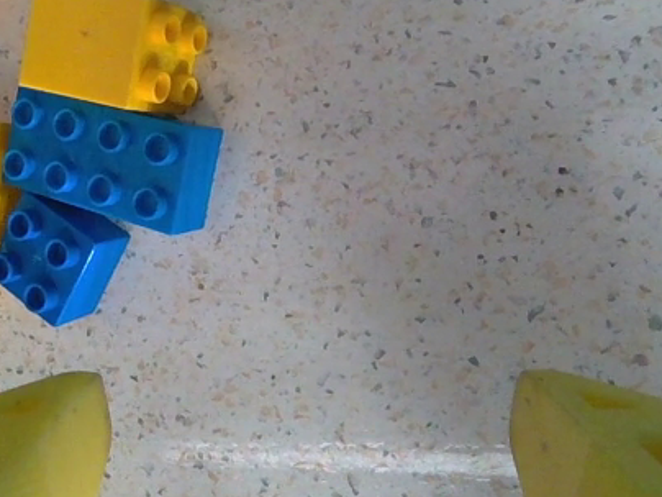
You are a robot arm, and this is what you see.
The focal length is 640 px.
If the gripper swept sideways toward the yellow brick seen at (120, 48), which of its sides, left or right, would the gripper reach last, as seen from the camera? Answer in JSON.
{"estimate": "left"}
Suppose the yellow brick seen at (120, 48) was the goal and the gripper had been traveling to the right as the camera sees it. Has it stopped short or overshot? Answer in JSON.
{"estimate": "overshot"}
